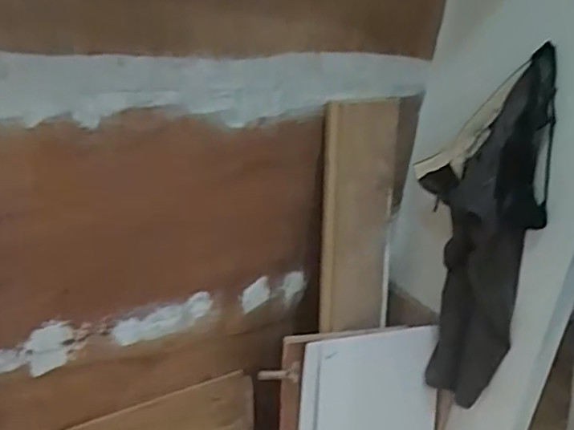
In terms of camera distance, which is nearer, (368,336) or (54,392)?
(54,392)

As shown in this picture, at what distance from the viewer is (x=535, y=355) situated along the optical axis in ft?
5.832

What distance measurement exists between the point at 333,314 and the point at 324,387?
0.218m

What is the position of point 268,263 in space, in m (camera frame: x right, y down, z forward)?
(-0.051, 0.135, 1.696)

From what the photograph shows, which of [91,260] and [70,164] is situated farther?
[91,260]

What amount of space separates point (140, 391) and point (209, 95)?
83.6cm

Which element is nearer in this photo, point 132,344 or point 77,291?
point 77,291

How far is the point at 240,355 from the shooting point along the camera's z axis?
178.2cm

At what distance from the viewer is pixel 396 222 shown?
1.687m

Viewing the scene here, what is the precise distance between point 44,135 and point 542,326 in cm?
138.1

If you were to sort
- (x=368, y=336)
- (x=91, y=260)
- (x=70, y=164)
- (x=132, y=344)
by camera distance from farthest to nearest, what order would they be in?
(x=368, y=336) > (x=132, y=344) > (x=91, y=260) > (x=70, y=164)

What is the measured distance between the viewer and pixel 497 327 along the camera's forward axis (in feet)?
5.504

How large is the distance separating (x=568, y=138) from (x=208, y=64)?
83.0 cm

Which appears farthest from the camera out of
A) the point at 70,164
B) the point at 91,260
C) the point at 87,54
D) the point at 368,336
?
the point at 368,336

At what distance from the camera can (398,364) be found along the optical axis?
5.950ft

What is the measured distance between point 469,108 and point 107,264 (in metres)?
0.951

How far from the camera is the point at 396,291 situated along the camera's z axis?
184.4 centimetres

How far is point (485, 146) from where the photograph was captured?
143.1cm

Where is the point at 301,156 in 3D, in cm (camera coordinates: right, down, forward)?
(3.6, -14.3, 150.3)

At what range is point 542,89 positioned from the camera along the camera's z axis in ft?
4.505

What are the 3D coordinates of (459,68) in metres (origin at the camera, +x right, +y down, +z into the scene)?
(0.418, -0.355, 1.479)

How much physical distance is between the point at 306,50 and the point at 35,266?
73.0cm

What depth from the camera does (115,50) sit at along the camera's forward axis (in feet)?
3.542
